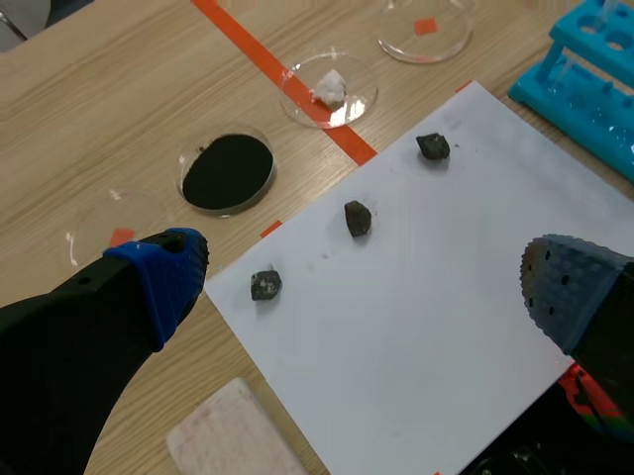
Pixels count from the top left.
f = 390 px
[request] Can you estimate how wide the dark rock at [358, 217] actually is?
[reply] ~19 mm
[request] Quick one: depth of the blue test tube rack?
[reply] ~312 mm
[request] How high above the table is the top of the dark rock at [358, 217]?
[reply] ~19 mm
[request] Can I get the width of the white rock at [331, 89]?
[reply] ~29 mm
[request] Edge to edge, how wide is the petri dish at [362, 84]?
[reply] ~92 mm
